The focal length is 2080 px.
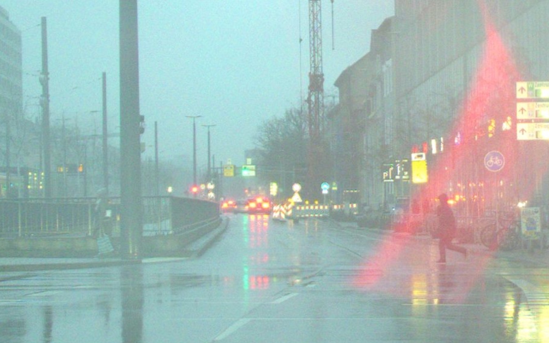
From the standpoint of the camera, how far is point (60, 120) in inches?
1573

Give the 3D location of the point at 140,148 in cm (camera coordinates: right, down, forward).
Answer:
(-293, -49, 4569)

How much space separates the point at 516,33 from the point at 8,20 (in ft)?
67.2

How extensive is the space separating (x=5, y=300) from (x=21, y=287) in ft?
1.29

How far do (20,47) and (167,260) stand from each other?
6.64m

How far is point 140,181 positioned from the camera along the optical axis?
46.0 m

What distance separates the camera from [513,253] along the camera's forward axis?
5654 centimetres

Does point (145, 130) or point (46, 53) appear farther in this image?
point (145, 130)

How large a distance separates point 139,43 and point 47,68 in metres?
6.29

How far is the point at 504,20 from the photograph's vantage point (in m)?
56.6

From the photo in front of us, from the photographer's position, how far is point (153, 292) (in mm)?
45694

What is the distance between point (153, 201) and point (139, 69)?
2907mm

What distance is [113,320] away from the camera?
39758 mm

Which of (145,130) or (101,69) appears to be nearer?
(101,69)

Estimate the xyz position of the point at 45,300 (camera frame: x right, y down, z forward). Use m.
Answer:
(-4.36, 2.43, 39.78)

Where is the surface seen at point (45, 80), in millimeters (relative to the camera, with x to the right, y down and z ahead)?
(-4335, -1713, 39859)

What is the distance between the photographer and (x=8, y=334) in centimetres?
3971

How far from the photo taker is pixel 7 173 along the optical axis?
39.8m

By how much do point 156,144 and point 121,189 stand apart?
8.35ft

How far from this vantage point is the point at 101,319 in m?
39.9
